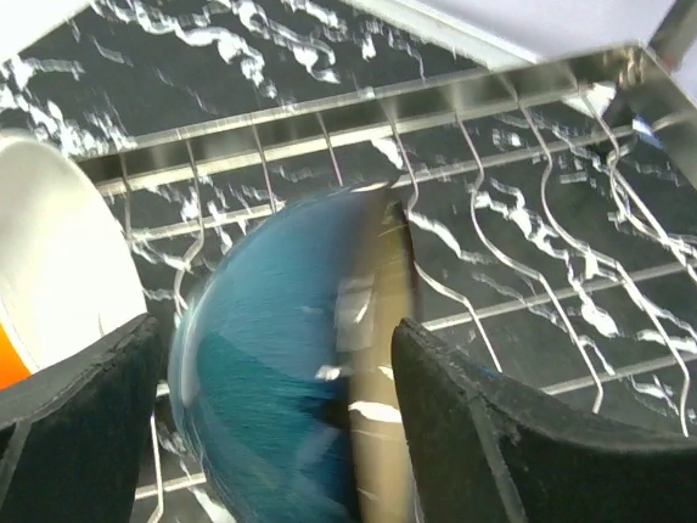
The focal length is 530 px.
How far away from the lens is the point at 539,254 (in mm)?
323

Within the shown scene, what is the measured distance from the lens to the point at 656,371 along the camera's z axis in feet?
0.956

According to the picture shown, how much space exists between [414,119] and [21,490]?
0.346 metres

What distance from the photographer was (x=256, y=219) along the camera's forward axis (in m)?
0.325

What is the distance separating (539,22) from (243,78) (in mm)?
234

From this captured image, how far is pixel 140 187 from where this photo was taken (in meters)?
0.334

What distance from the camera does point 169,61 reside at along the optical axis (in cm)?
39.5

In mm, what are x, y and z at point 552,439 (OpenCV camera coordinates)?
(24, 21, 66)

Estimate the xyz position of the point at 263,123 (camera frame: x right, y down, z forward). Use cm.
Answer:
(-5.8, -9.4, 35.3)

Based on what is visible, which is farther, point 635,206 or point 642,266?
point 635,206

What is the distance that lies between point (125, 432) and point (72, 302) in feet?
0.527

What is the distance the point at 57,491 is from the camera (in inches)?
2.90

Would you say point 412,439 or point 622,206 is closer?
point 412,439

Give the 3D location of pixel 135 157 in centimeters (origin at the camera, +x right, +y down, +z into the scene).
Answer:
(-14.0, -6.9, 33.3)

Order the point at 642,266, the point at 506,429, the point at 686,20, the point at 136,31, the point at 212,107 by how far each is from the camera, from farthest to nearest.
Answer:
the point at 136,31 → the point at 212,107 → the point at 642,266 → the point at 686,20 → the point at 506,429

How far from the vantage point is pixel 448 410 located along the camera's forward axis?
0.099 meters

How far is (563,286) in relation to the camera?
31.3 cm

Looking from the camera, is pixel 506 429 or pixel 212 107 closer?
pixel 506 429

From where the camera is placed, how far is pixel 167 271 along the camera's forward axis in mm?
305

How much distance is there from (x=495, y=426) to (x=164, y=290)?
25.4 centimetres

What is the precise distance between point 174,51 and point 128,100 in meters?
0.060

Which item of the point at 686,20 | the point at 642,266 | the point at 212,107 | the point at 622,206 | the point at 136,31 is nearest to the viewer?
the point at 686,20

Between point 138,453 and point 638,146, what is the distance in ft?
1.200
